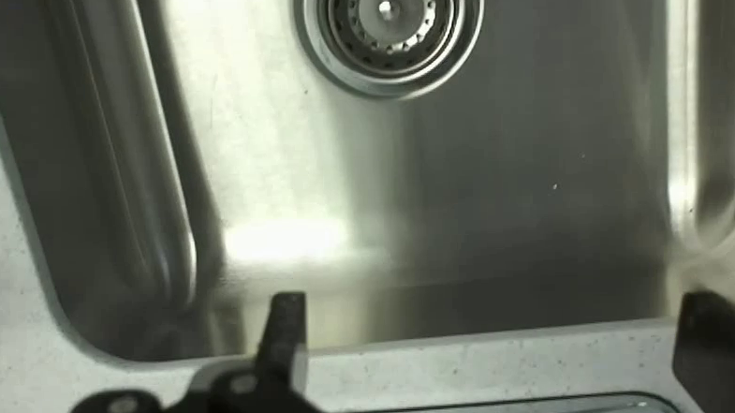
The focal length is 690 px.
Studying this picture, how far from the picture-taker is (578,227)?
470 millimetres

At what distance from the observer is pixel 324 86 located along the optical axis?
469 millimetres

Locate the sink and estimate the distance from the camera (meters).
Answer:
(541, 169), 0.470 meters

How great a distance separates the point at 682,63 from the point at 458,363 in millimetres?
239

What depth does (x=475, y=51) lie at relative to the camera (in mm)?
457

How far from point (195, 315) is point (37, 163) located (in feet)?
0.514

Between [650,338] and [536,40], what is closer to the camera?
[650,338]

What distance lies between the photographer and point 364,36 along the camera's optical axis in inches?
18.40

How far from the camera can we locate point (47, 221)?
361 millimetres

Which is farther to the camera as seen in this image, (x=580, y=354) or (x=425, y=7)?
(x=425, y=7)

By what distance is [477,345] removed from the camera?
34.3cm

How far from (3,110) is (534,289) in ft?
1.035

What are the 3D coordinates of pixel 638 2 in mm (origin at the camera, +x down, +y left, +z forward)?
(-126, -167, 431)

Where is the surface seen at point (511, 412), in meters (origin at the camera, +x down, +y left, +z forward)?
(0.105, -0.073, 0.347)

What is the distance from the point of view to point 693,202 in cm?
44.2

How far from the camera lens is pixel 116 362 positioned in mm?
363

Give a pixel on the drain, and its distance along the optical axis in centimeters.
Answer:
[389, 12], 46.2 centimeters

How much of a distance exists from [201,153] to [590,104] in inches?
10.39
